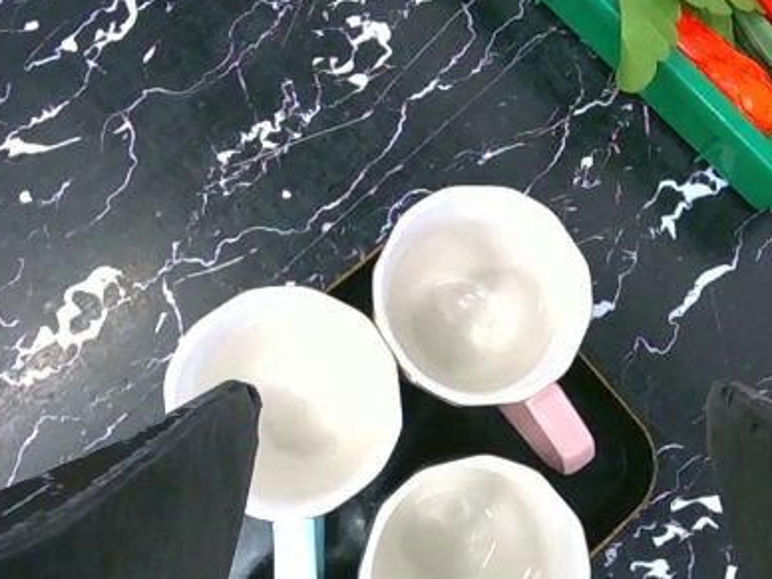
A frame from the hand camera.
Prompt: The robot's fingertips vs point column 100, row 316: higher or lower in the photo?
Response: lower

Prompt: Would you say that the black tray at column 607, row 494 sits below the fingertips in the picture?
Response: yes

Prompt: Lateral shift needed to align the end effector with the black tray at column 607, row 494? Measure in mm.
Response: 61 mm to the right

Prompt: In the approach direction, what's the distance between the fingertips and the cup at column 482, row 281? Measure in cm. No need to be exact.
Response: about 14 cm

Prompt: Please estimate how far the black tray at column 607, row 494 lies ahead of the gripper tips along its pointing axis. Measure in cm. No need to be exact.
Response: about 10 cm

